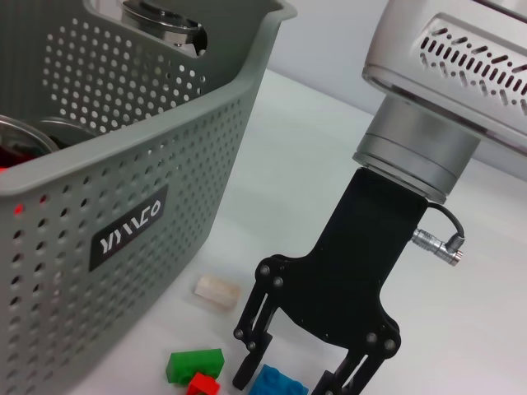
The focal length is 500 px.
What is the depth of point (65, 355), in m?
0.23
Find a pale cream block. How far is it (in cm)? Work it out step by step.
Pixel: (216, 290)
Edge pixels: (198, 281), (237, 301)
Apparent span = √((237 − 198)² + (301 − 281)²) = 44 px
True span ≈ 3.1 cm
Depth = focal length × true span ÷ apparent span = 500 × 3.1 ÷ 44 = 35.2 cm
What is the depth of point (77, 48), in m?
0.42
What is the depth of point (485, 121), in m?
0.21
